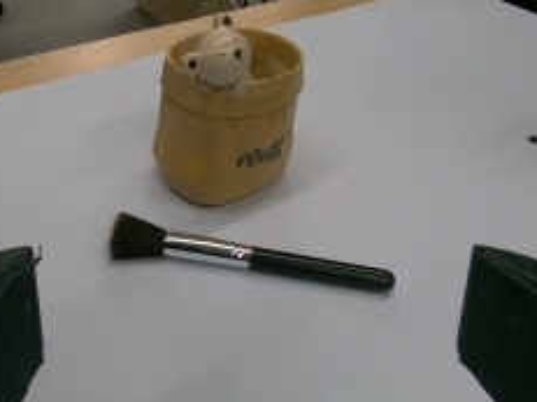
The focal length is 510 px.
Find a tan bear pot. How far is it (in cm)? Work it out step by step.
Location: (224, 142)
Endpoints: (160, 109), (292, 123)
Size in pixels = √((292 - 160)² + (123 - 109)²) = 133 px
Physical size ≈ 7.5 cm
Distance from the camera = focal length · physical size / size in pixels = 510 · 7.5 / 133 = 28.8 cm
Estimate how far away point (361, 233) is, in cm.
29.0
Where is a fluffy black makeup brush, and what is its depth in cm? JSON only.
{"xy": [140, 240], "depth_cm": 26.4}
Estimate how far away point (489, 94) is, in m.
0.416
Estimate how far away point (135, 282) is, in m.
0.259
